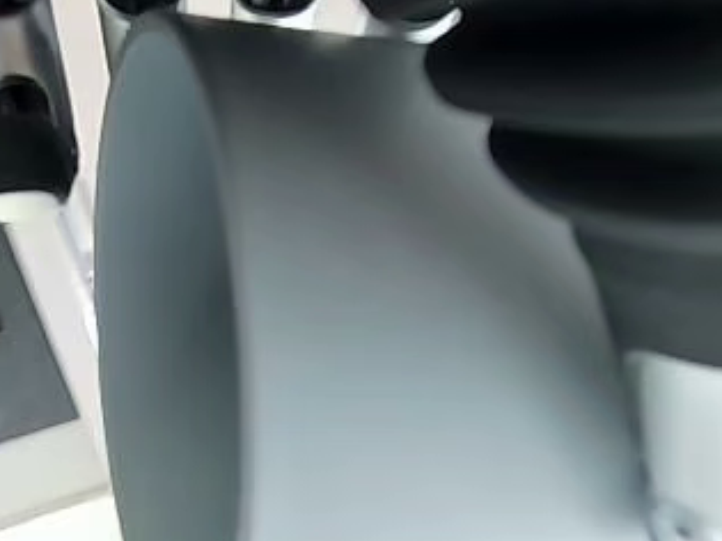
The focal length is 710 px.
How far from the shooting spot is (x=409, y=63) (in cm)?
9.3

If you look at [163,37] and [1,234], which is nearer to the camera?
[163,37]

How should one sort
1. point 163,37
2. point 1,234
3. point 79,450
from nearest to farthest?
point 163,37 → point 1,234 → point 79,450

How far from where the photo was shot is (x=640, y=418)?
0.275 feet

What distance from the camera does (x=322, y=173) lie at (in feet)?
0.26

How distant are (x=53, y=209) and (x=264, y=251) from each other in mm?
59

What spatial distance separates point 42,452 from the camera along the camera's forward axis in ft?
2.35

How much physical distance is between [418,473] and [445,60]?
43 millimetres

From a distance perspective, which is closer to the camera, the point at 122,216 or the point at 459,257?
the point at 459,257

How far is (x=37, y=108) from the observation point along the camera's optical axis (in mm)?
112

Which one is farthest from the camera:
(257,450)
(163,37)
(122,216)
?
(122,216)

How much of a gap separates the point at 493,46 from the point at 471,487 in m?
0.05

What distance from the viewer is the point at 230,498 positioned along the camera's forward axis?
12.4cm

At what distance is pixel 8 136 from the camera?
10.8 cm

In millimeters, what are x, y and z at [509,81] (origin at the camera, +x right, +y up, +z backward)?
(12, 16, -64)

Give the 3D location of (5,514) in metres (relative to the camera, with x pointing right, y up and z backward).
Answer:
(-0.384, -0.264, -0.724)

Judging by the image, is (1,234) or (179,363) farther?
(1,234)

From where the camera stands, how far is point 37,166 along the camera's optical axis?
109mm

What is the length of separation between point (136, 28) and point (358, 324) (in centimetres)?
5.7

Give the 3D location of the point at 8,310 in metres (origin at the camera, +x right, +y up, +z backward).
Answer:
(-0.338, -0.037, -0.649)

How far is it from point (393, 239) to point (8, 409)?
72.0 cm

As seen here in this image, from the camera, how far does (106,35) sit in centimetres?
12.4
